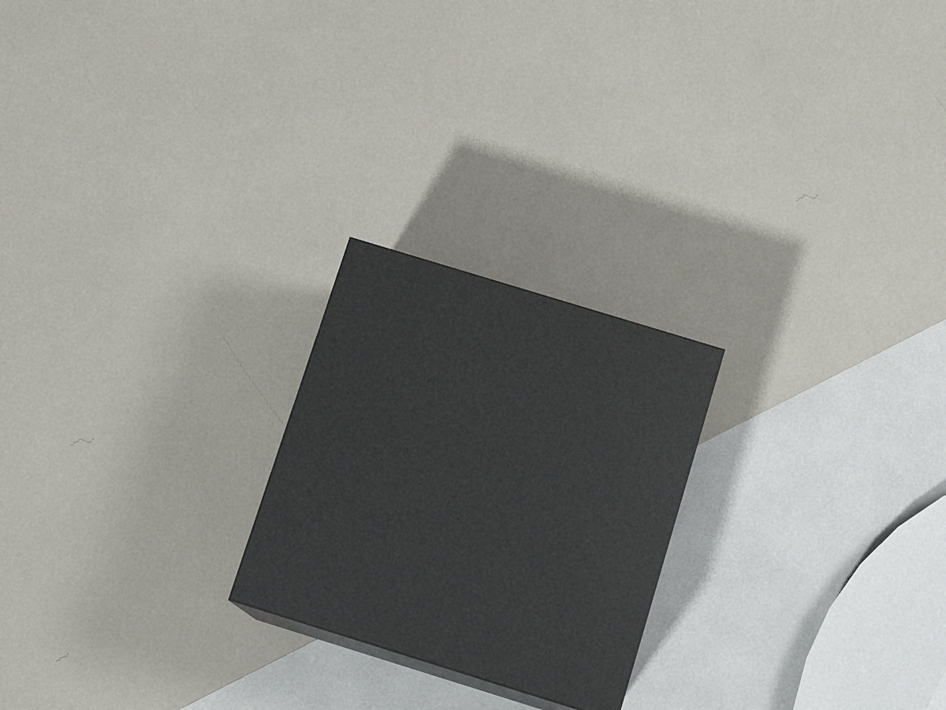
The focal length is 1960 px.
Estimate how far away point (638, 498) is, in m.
0.67
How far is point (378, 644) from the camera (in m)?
0.66
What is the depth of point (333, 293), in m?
0.68
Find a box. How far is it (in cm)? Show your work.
Pixel: (478, 482)
Endpoints: (286, 425), (669, 540)
Size in the image = √((669 - 286)² + (540 - 425)²) = 400 px
Actual size ≈ 13.7 cm
Distance from the camera = focal length · actual size / size in the image = 1960 · 13.7 / 400 = 67.1 cm
